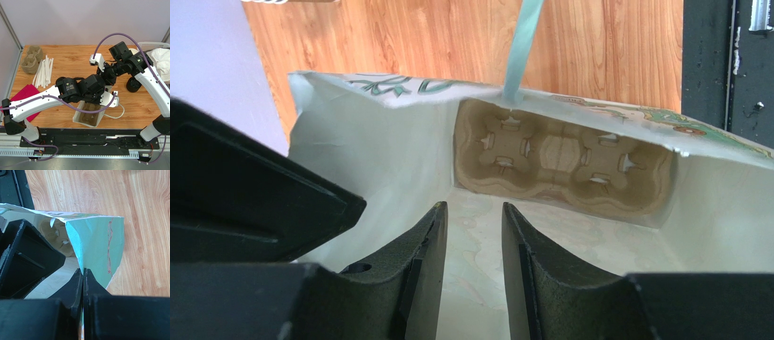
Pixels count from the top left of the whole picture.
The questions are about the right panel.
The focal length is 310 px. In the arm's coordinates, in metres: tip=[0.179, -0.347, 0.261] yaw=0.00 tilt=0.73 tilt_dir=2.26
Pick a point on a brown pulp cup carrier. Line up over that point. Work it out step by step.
Brown pulp cup carrier: pixel (560, 159)
Where the gripper would land: (569, 139)
Offset right in the picture: about -0.006 m
Offset up in the picture: about -0.021 m
Picture right, in the arm's axes = (cos(yaw), sin(yaw)) = (cos(0.00), sin(0.00)) = (1.000, 0.000)
Picture up, in the arm's axes = (-sin(yaw), cos(yaw)) = (0.000, 1.000)
Move = offset right * picture right + offset up * picture up = -0.006 * (1.000, 0.000) + (-0.021) * (0.000, 1.000) = (-0.006, -0.021) m
New position = tip + move = (0.179, -0.347) + (-0.006, -0.021) = (0.173, -0.368) m
Distance to move = sqrt((-0.006)^2 + (-0.021)^2) = 0.022 m
Lined up to begin with (within 0.02 m)? 0.022 >= 0.02, so no
